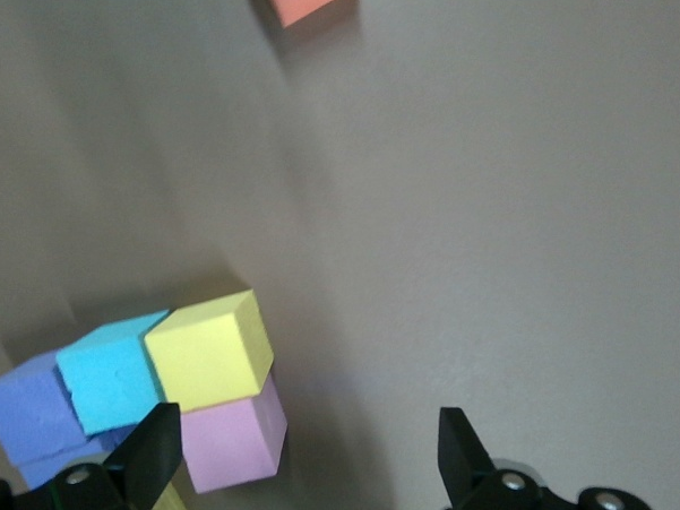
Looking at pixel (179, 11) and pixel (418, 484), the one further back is pixel (418, 484).
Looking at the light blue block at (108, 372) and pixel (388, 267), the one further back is pixel (388, 267).
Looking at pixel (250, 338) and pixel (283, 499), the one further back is pixel (283, 499).
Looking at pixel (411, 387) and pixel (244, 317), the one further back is pixel (411, 387).
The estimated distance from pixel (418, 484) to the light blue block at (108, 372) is 26.3 centimetres.
